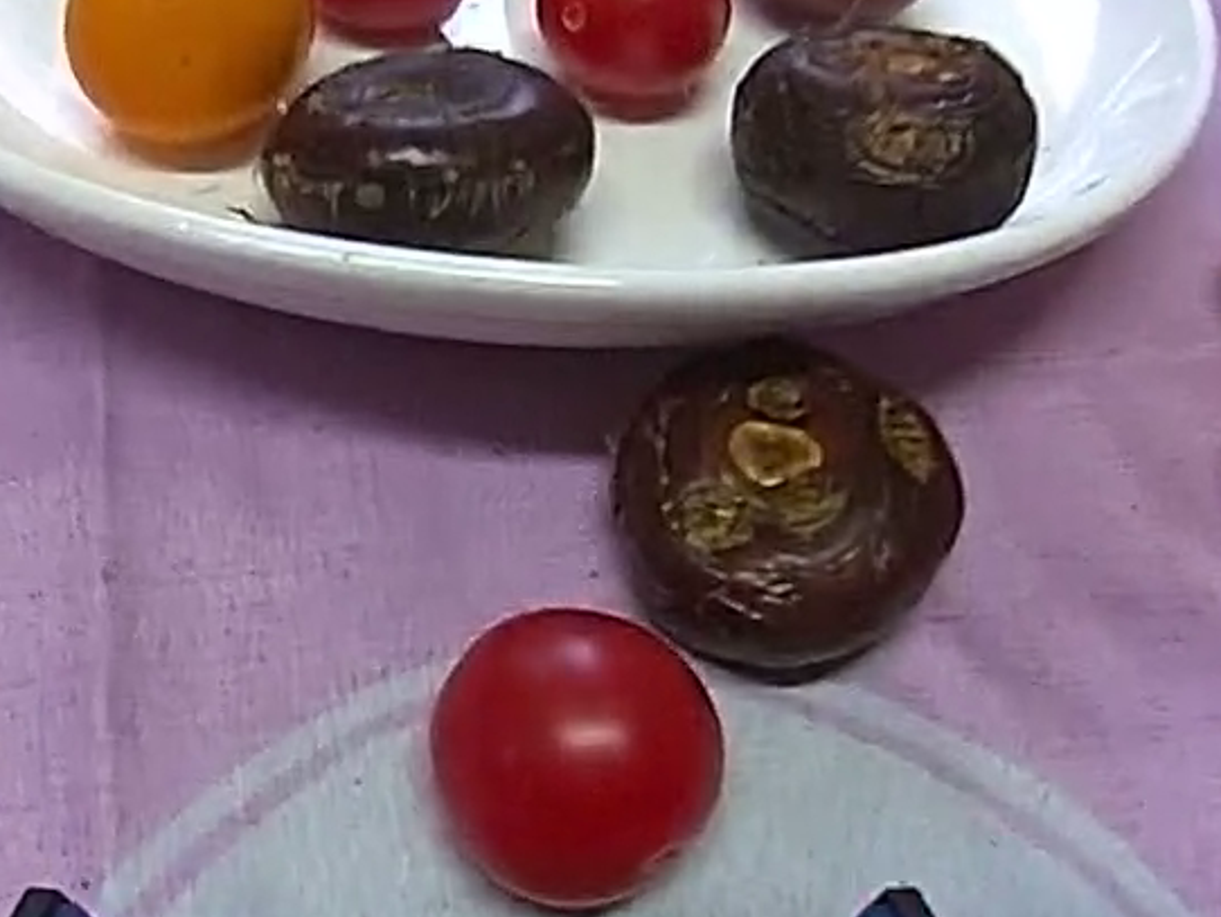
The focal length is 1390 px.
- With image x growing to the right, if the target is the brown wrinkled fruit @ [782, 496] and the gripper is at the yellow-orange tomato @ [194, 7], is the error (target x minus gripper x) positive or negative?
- positive
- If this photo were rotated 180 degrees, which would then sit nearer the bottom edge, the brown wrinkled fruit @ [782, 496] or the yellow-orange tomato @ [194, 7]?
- the yellow-orange tomato
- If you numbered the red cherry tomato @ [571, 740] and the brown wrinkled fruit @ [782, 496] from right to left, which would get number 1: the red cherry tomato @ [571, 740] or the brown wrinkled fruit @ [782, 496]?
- the brown wrinkled fruit
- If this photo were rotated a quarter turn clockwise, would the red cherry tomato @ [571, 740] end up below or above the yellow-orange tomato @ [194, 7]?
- below
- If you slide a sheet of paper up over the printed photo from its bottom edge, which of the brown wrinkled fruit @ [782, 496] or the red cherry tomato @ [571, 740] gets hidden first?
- the red cherry tomato
